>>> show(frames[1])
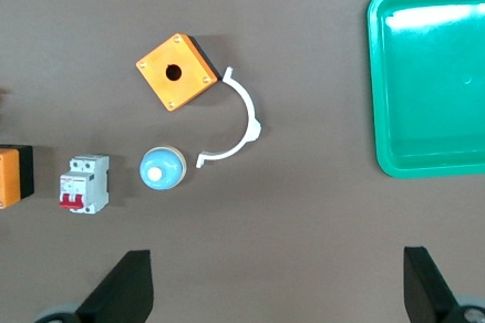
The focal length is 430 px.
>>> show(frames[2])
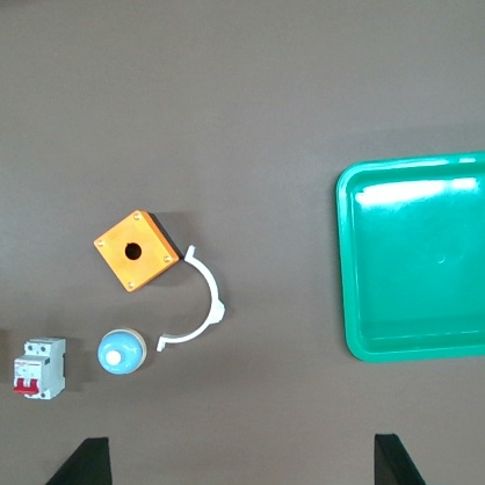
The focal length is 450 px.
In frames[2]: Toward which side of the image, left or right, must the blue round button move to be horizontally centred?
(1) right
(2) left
1
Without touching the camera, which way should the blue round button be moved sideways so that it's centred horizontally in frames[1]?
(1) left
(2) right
2
